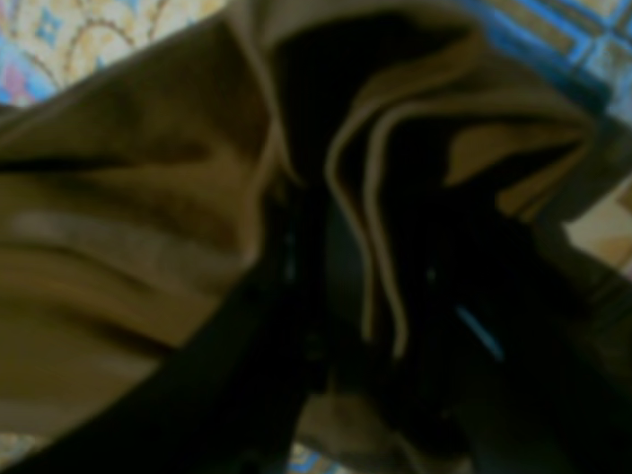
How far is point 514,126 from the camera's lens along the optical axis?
8.8 cm

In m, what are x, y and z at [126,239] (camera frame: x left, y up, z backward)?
(0.051, -0.001, -0.142)

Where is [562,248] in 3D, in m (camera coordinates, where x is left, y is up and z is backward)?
(-0.050, -0.002, -0.093)

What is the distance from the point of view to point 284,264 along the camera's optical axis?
92 mm

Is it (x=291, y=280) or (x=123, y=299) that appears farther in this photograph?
(x=123, y=299)

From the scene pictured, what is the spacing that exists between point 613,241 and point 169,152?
0.108 m

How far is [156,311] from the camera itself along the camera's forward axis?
0.146 m

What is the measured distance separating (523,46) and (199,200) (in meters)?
0.086

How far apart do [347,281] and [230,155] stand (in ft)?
0.158

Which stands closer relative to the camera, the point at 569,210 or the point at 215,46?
the point at 569,210

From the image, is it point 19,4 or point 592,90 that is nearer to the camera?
point 592,90

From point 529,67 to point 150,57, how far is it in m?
0.087

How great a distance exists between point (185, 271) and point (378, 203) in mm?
62

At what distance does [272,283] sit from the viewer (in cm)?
8.7

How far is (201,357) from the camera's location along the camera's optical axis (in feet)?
0.235

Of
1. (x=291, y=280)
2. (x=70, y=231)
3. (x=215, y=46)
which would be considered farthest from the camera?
(x=70, y=231)

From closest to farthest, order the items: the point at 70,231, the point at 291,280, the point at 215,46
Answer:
1. the point at 291,280
2. the point at 215,46
3. the point at 70,231

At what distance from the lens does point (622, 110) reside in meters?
0.090

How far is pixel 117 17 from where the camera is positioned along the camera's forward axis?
0.523 ft

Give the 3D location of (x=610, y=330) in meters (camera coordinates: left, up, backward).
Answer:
(-0.062, -0.020, -0.096)

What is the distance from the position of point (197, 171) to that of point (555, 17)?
0.298 ft

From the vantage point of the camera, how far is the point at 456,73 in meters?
0.093

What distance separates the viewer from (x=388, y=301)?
0.314 ft
